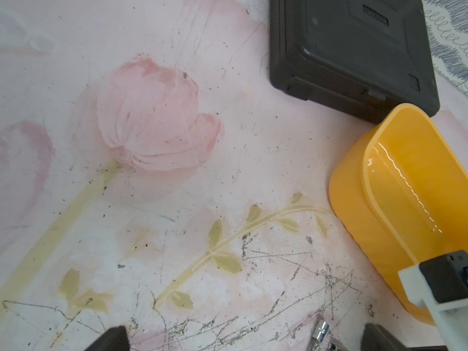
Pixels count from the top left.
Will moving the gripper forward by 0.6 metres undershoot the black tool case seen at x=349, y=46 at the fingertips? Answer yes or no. No
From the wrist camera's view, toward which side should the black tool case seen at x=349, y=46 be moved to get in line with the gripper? Left
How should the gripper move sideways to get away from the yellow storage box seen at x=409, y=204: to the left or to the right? Left
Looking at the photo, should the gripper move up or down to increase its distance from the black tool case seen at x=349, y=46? Down
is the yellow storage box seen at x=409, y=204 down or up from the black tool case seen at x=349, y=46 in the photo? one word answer Down
